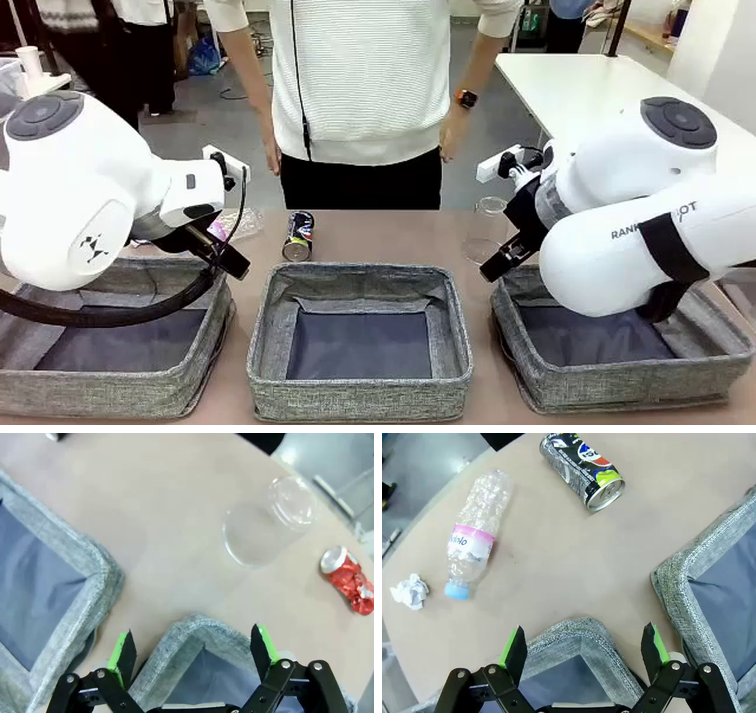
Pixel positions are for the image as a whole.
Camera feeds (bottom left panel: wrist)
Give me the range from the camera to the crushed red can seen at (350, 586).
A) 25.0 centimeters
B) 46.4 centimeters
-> A
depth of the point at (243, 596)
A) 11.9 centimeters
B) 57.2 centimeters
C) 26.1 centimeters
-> C
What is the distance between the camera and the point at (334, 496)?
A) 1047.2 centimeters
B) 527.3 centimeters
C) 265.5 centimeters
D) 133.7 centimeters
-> D
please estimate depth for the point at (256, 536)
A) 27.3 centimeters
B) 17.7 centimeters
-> A
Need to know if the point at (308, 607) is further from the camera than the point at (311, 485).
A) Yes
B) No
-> B
